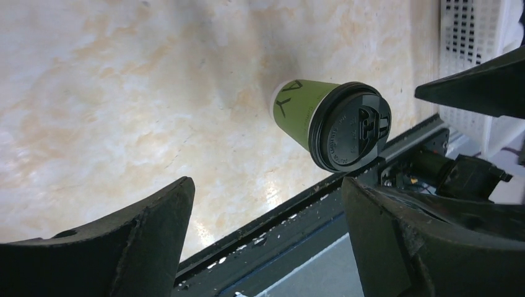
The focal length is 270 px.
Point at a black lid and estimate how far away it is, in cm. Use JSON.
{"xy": [352, 119], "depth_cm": 24.1}
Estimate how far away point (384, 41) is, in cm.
38.3
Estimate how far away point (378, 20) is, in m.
0.363
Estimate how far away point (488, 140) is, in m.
0.438
